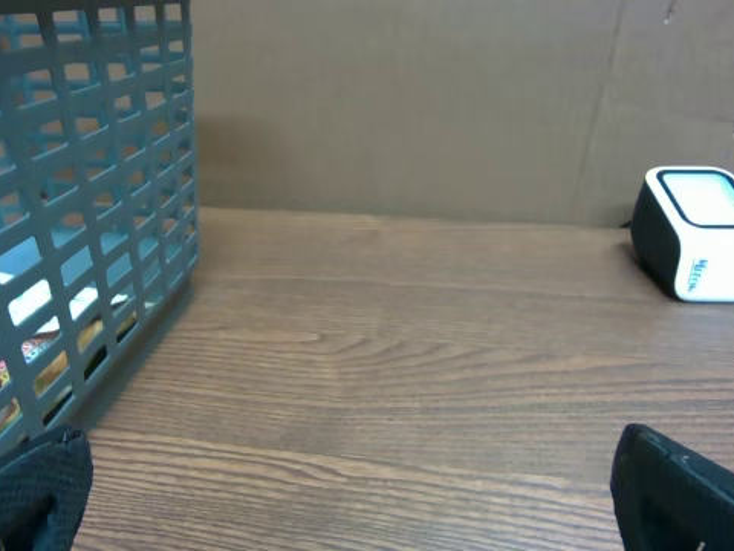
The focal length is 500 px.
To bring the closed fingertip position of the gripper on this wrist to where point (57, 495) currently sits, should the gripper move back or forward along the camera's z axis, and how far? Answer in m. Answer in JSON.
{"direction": "back", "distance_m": 0.018}

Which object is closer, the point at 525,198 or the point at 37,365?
the point at 37,365

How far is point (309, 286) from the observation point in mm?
473

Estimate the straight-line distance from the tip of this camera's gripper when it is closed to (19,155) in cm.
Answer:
18.5

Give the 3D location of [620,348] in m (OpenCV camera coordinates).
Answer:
(0.199, 0.057, 0.400)

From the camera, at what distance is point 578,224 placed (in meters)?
0.61

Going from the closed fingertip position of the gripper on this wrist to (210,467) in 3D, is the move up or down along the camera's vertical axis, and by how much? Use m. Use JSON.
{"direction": "down", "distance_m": 0.081}

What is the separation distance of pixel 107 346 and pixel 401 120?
407 mm

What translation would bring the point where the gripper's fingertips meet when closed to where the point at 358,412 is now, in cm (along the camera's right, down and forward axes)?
(0.0, 5.8, 23.8)

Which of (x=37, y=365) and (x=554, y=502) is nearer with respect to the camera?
(x=37, y=365)

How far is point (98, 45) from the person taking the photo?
0.23m

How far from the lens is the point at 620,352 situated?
394 mm

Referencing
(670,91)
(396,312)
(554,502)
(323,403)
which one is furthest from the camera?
(670,91)

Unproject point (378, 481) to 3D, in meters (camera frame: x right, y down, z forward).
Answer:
(0.006, 0.119, 0.286)

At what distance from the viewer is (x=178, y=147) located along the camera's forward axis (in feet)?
1.11

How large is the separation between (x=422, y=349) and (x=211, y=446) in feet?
0.56

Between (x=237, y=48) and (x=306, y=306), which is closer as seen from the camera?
(x=306, y=306)

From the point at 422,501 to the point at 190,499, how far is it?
13.0cm

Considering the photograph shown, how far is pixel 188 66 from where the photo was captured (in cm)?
33.2

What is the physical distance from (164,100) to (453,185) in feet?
1.24

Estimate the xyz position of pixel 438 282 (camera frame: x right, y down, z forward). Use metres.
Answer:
(0.068, 0.007, 0.483)

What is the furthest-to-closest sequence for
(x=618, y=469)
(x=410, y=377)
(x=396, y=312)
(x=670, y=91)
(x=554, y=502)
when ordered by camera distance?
(x=670, y=91), (x=396, y=312), (x=410, y=377), (x=554, y=502), (x=618, y=469)

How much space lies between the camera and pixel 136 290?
313 mm

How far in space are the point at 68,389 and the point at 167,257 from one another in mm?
116

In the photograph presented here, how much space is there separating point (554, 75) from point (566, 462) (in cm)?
40.5

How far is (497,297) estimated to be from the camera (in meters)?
0.46

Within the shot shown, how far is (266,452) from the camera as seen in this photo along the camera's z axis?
30.1 centimetres
